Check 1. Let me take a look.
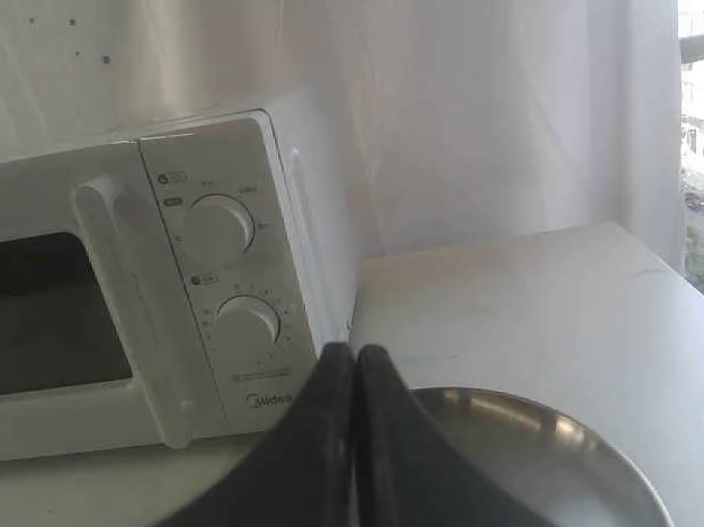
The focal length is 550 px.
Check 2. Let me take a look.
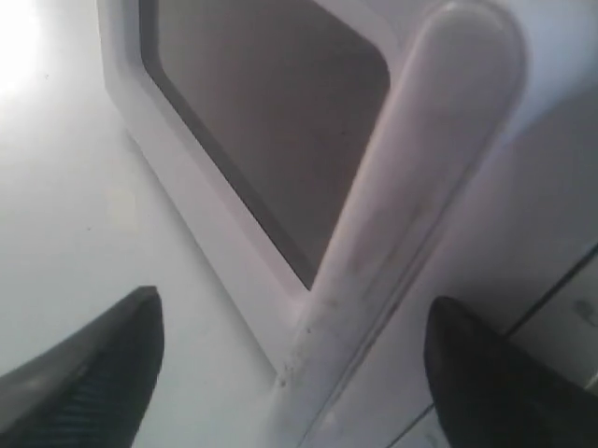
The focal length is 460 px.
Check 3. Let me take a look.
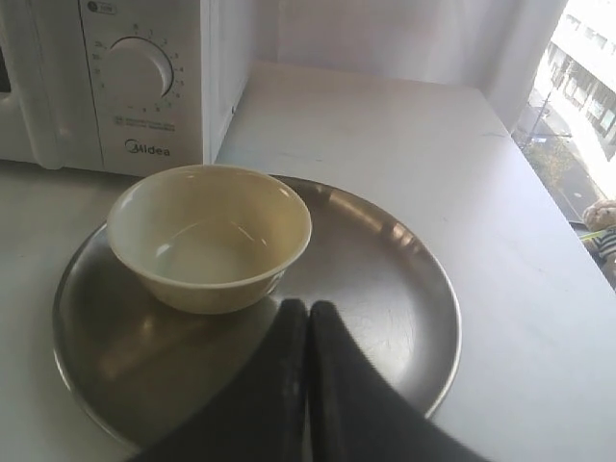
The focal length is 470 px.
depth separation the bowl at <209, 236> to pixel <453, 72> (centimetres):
44.2
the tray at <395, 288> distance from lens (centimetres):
35.2
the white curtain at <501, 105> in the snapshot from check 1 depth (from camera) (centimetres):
75.8
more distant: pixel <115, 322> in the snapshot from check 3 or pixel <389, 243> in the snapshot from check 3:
pixel <389, 243> in the snapshot from check 3
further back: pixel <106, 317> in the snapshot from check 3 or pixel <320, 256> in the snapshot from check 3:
pixel <320, 256> in the snapshot from check 3
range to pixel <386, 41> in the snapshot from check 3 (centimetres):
76.7
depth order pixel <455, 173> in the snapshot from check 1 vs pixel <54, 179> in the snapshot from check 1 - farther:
pixel <455, 173> in the snapshot from check 1
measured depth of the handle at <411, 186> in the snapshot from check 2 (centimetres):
9.2
